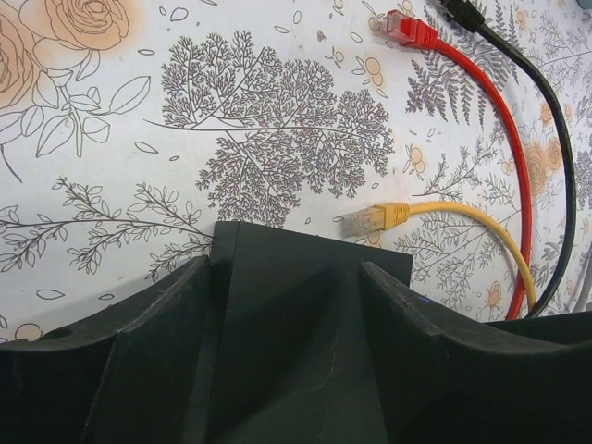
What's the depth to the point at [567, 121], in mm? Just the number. 338
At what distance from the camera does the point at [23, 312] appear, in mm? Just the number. 121
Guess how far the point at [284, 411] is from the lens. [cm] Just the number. 14.5
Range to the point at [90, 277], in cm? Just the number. 13.1
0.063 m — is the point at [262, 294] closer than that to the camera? No
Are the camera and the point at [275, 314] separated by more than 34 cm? No
